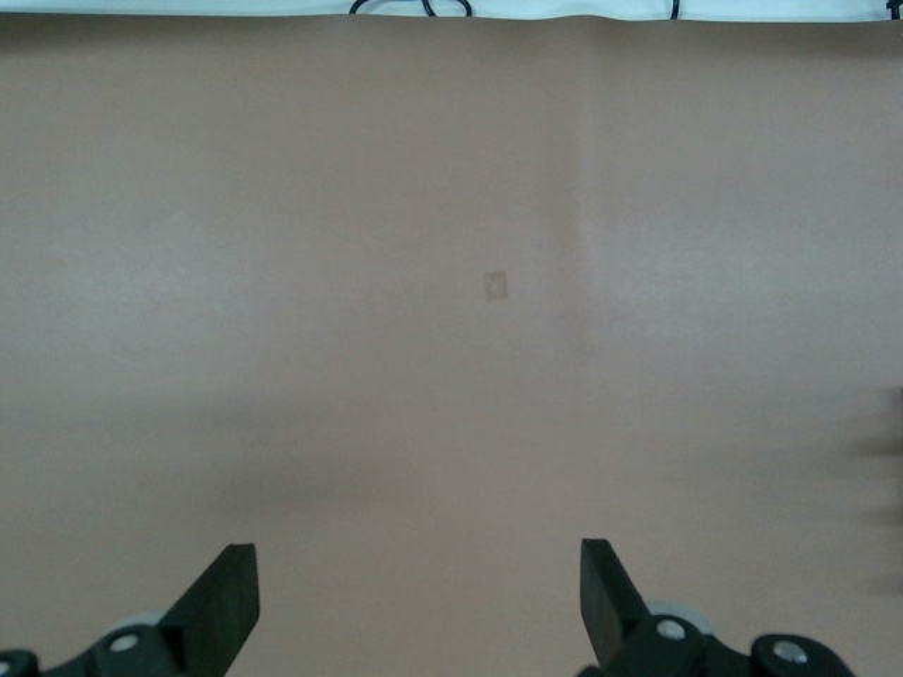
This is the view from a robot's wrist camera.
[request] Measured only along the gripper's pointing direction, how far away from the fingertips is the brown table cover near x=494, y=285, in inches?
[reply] 16.8
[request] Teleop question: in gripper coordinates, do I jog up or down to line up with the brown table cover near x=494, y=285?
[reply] up
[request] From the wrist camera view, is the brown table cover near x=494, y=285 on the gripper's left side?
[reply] No.
